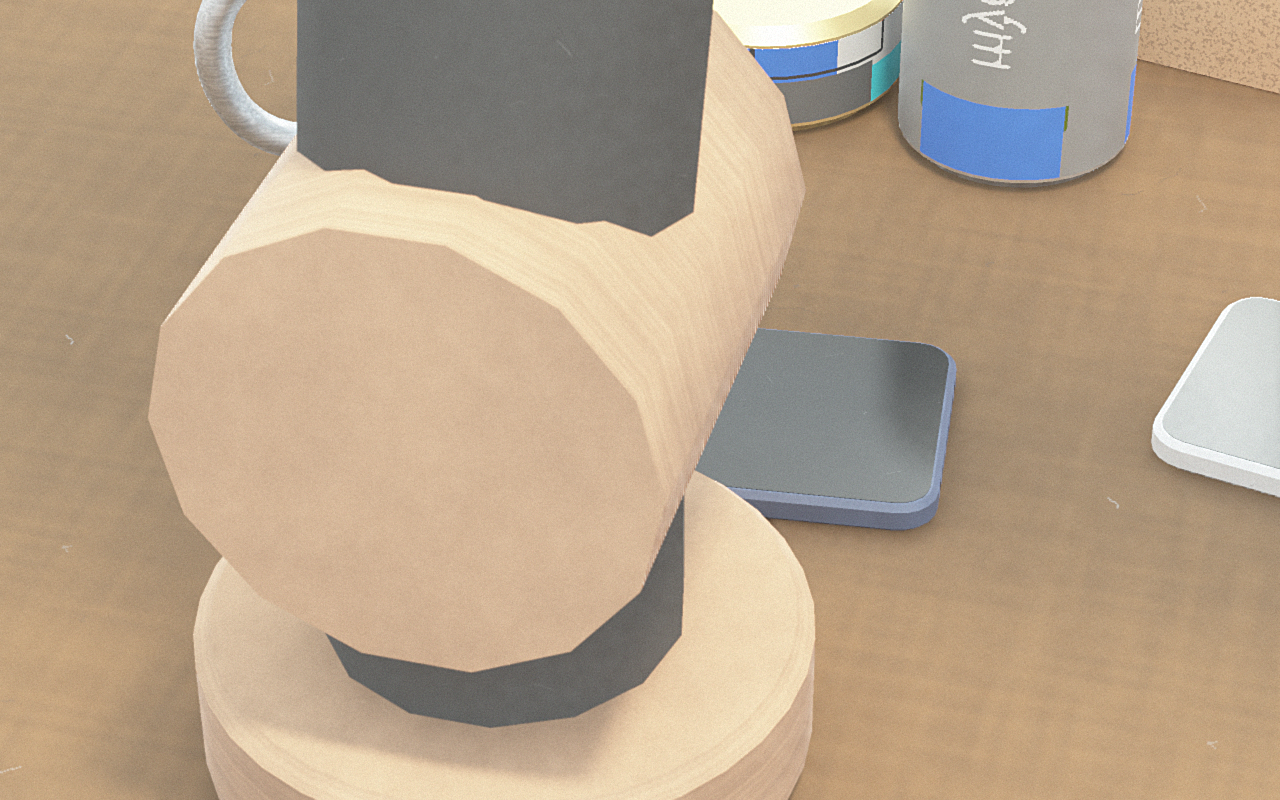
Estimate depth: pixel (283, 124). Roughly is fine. 875 millimetres from the camera.
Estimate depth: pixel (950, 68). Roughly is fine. 881 millimetres from the camera.
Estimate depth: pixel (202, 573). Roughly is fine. 764 millimetres from the camera.
